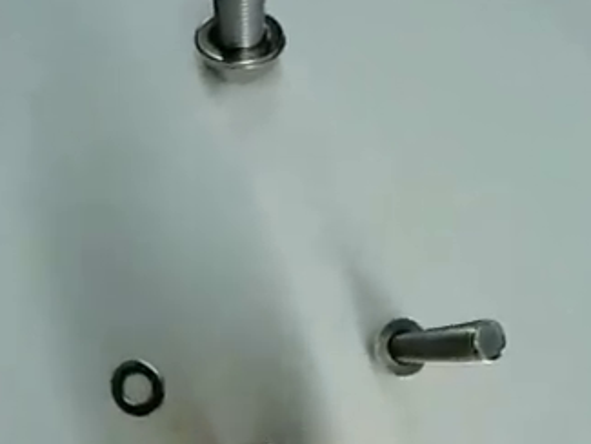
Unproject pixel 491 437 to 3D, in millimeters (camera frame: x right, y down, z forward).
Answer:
(84, 82, 125)

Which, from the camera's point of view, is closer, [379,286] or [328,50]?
[379,286]

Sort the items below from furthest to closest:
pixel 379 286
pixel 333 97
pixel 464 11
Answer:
pixel 464 11, pixel 333 97, pixel 379 286

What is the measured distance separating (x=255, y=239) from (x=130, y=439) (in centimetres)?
8.6

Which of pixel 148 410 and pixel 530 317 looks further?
pixel 530 317

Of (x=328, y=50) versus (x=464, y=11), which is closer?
(x=328, y=50)

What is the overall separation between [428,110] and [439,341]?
0.383 ft

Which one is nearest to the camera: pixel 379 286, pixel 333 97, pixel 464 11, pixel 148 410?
pixel 148 410

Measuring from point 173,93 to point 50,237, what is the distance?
8.0cm

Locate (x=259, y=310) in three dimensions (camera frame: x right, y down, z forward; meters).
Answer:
(-0.012, 0.031, 0.130)

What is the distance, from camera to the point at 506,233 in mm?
154

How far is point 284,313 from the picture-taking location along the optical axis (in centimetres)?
13.1

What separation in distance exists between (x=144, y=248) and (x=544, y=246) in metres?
0.17

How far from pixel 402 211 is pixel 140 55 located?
0.454 ft

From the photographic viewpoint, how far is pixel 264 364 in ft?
0.41

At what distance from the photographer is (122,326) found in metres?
0.12

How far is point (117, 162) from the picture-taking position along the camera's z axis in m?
0.14

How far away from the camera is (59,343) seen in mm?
117

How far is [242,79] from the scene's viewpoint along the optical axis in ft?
0.53

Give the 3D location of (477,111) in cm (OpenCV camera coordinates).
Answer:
(9.2, -5.9, 17.5)

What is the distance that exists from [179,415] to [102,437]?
31 millimetres

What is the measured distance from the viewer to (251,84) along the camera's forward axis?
16.2 cm

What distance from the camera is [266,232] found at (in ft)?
0.46
